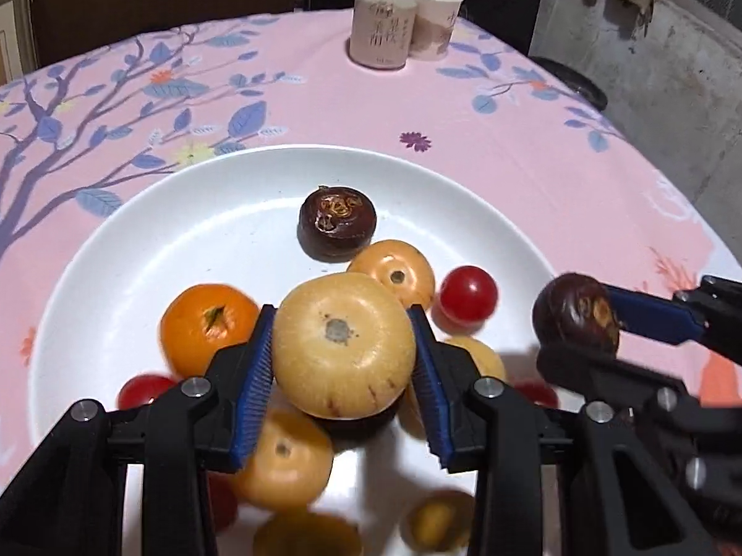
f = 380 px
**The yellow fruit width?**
3.8 cm

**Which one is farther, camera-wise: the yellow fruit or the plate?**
the plate

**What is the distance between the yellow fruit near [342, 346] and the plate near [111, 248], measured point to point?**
14.0 cm

